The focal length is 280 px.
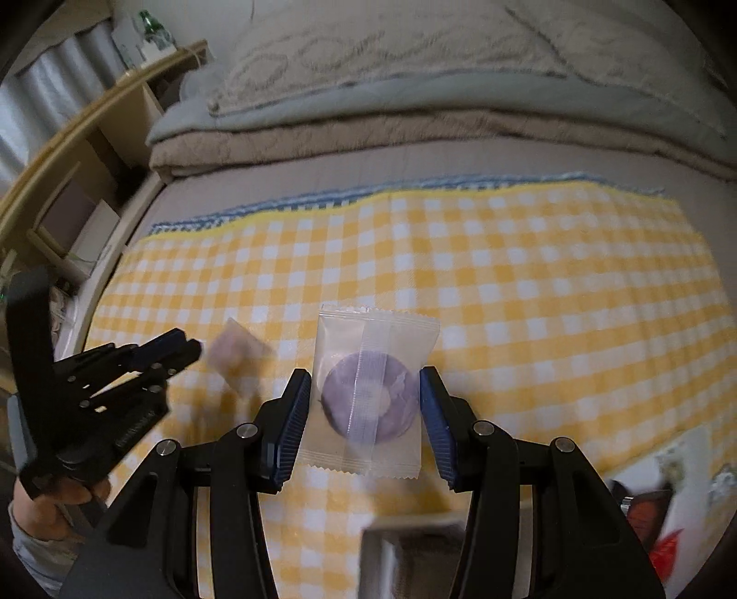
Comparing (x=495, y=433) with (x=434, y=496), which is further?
(x=434, y=496)

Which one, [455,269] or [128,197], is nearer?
[455,269]

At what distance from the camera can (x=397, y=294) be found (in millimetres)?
249

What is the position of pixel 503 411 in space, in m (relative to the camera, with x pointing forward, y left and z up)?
(0.184, -0.107, -0.082)

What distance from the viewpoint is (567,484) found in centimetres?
4.7

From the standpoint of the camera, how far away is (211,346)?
0.263 m

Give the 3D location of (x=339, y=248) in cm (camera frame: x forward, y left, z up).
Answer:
(29.5, 2.3, 5.8)

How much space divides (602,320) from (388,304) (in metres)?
0.205

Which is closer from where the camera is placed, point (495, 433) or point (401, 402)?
point (495, 433)

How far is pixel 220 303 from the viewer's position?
0.290 m

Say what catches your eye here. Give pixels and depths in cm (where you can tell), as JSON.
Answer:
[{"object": "cloth", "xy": [506, 277], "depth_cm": 23.3}, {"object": "wooden shelf", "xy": [68, 175]}, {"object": "purple ring sweet", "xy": [368, 392]}]

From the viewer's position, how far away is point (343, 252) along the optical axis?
29.2 centimetres

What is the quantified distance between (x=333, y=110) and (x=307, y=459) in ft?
1.573

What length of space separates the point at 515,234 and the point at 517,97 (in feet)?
0.974

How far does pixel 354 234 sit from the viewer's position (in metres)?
0.298

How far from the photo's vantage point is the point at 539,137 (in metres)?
0.360

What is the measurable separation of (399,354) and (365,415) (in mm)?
30

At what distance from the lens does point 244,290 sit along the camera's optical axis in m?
0.294
